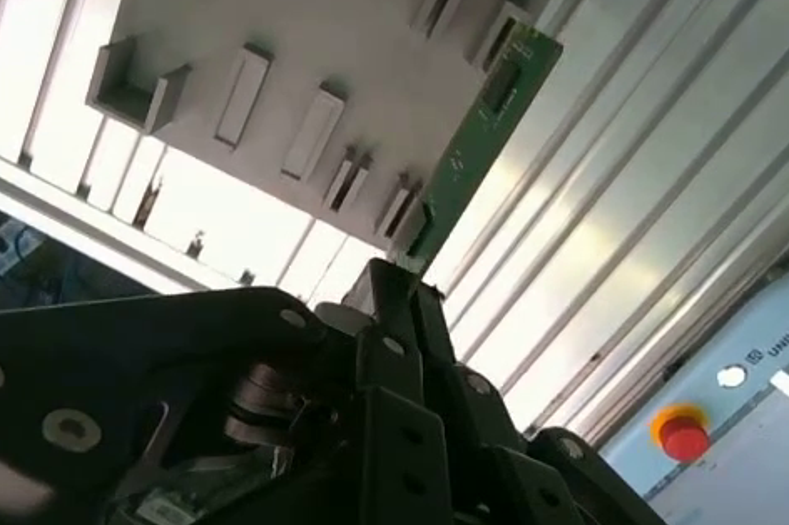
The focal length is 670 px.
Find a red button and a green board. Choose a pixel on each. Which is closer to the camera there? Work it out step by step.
Red button: pixel (684, 438), depth ≈ 42.7 cm
Green board: pixel (525, 62), depth ≈ 15.9 cm
Depths: 15.9 < 42.7
Closer to the camera: green board
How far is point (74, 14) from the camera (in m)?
0.374
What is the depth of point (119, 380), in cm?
8.5
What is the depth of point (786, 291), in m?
0.392
